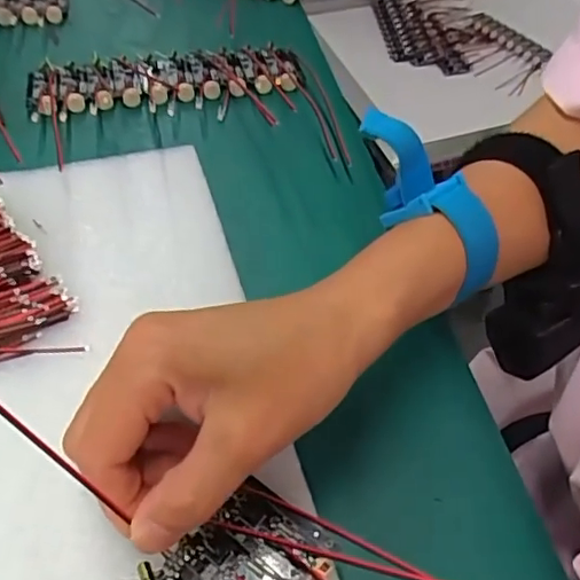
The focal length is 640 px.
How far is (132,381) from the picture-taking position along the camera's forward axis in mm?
184

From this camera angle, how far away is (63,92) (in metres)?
0.388

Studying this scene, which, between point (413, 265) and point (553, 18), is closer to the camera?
point (413, 265)

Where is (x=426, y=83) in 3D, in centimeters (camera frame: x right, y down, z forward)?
(19.1, -28.8, 89.3)

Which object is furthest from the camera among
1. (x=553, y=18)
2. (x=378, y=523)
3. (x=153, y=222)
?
(x=553, y=18)

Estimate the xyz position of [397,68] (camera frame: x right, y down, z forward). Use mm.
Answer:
(152, -313, 906)

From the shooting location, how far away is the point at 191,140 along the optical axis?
1.233 ft

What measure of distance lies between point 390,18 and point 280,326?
914 mm

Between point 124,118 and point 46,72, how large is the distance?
62mm

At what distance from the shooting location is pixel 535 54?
928mm

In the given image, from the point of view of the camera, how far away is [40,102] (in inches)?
14.67

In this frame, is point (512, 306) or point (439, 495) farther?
point (512, 306)

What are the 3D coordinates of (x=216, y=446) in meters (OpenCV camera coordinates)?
(-0.021, 0.045, 0.184)

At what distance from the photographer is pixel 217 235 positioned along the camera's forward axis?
1.011 feet

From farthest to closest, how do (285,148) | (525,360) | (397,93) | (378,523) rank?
1. (397,93)
2. (285,148)
3. (525,360)
4. (378,523)

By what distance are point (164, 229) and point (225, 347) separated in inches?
5.19

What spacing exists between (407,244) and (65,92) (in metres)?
0.255

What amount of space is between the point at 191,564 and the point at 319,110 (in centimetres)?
25.5

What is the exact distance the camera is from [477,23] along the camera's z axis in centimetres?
97.1

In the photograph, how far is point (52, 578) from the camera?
201 millimetres

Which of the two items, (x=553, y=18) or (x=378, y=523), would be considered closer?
(x=378, y=523)

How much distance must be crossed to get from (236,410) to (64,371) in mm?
100

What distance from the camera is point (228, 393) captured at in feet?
0.612
